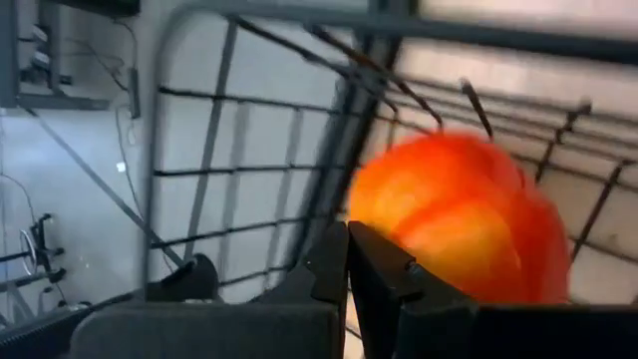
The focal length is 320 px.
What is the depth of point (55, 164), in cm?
270.8
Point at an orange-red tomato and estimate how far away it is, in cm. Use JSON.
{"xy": [444, 194], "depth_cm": 9.9}
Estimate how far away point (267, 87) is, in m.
1.300
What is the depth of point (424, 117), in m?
0.169
